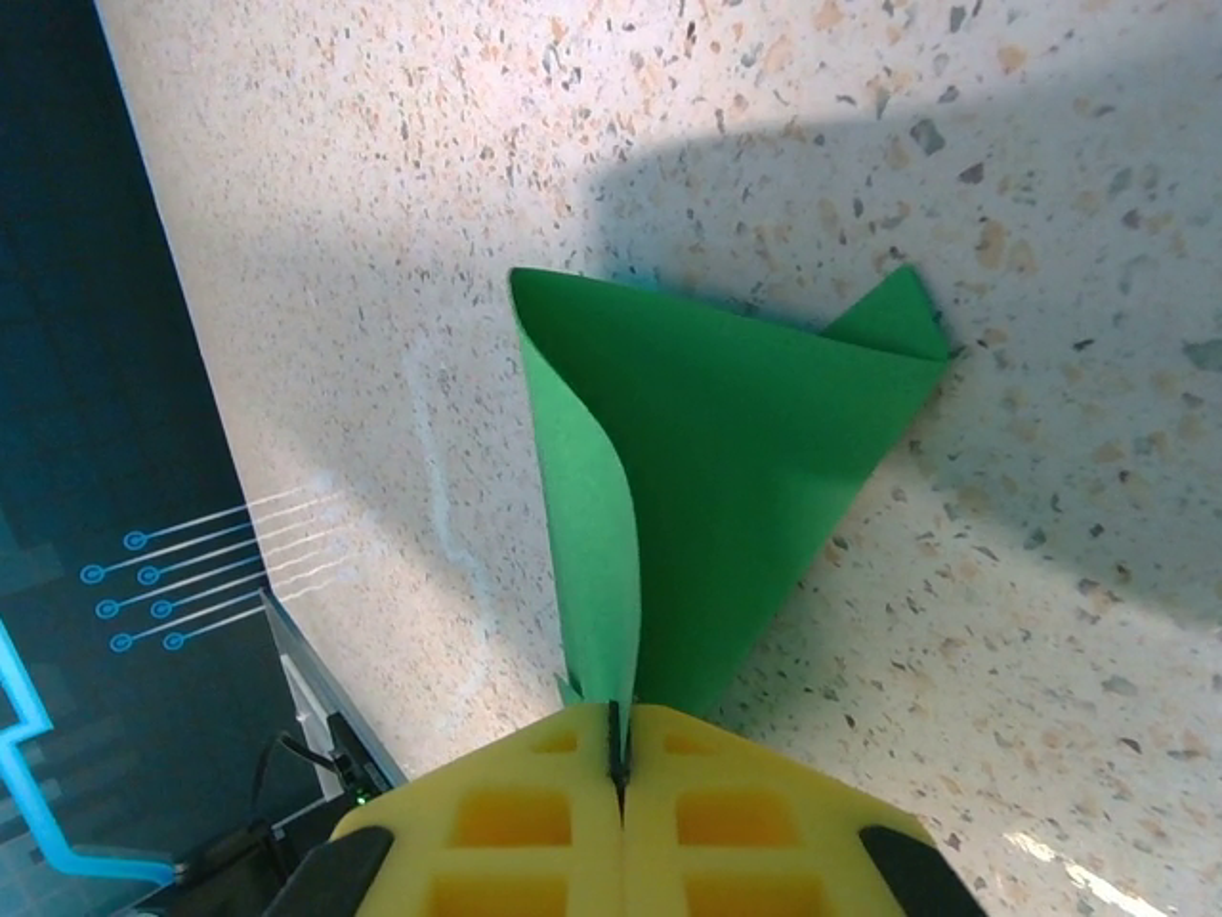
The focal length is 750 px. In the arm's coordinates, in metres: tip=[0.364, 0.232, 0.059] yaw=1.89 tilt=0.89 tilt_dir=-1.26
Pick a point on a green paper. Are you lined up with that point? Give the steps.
Green paper: at (711, 440)
Spot straight below the gripper: (869, 590)
Offset right in the image ≈ -0.022 m
Offset up in the image ≈ 0.023 m
Image right, in the arm's axes = (cos(yaw), sin(yaw)) = (cos(1.89), sin(1.89)) = (-0.314, 0.949)
Image up, in the arm's axes = (-sin(yaw), cos(yaw)) = (-0.949, -0.314)
Move = offset right × image right + offset up × image up = -0.022 × (-0.314, 0.949) + 0.023 × (-0.949, -0.314) = (-0.015, -0.028) m
Target = tip + move = (0.364, 0.232) + (-0.015, -0.028) = (0.349, 0.204) m
Distance to move = √((-0.015)² + (-0.028)²) = 0.032 m
Lined up (within 0.02 m)? 0.032 ≥ 0.02, so no
